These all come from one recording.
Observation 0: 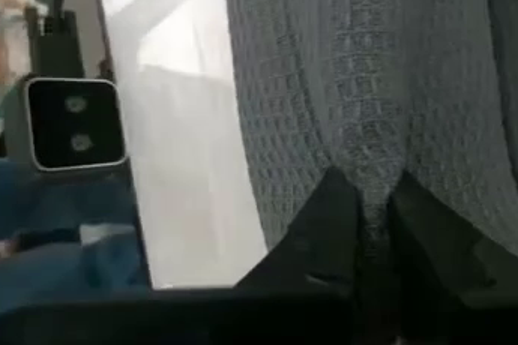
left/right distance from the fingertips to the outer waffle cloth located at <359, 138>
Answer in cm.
Looks like 0.4 cm left.

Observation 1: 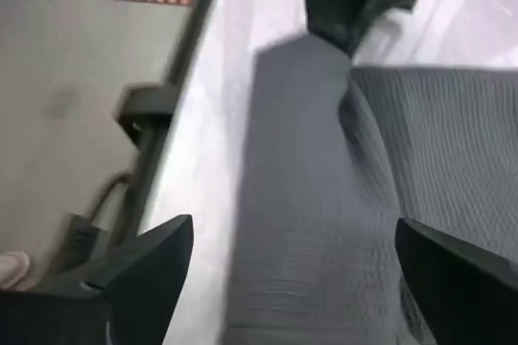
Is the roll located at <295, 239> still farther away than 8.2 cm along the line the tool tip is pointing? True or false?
false

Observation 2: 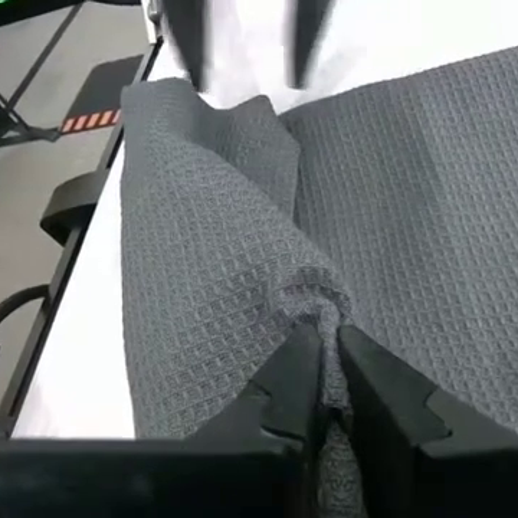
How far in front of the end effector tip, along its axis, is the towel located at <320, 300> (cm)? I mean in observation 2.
Roughly 0.7 cm ahead of the tips.

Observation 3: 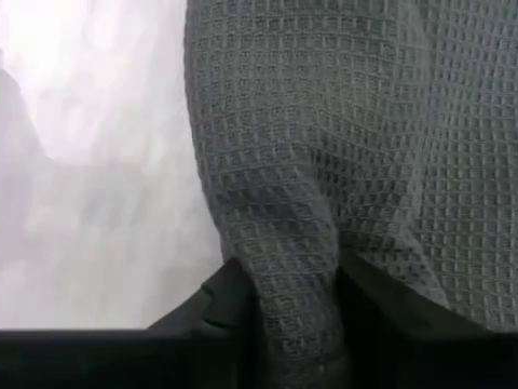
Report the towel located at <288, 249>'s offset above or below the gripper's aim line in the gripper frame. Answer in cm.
Should be 1.3 cm up.

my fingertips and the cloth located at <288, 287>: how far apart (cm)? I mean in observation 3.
About 2.7 cm from the cloth located at <288, 287>.

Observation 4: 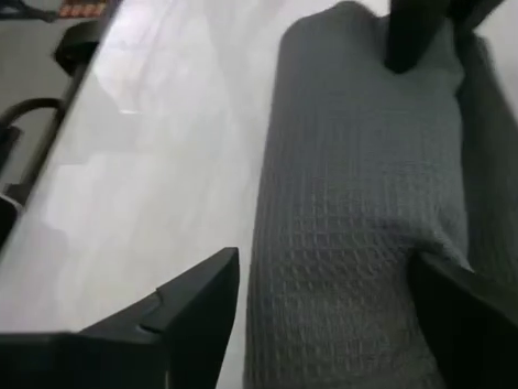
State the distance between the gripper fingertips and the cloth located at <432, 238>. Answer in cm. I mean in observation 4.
3.1 cm away.

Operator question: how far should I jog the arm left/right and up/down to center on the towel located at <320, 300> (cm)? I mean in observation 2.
Needs 0.2 cm left and 0.7 cm up to point at the towel located at <320, 300>.

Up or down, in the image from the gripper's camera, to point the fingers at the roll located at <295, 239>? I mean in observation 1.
It's down.

